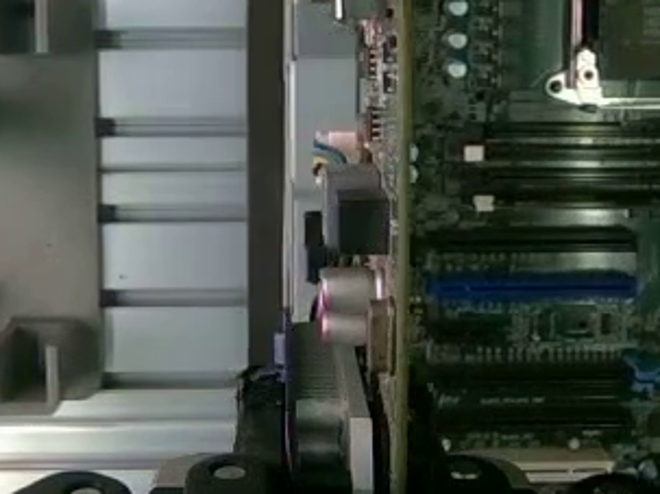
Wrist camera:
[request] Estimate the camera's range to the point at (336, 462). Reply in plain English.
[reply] The camera sees the point at (336, 462) at a depth of 122 millimeters.
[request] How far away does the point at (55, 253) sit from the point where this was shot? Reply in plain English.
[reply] The distance from the camera to the point at (55, 253) is 388 millimeters.
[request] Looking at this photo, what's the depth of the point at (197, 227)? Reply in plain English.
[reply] The point at (197, 227) appears at a camera distance of 394 millimeters.
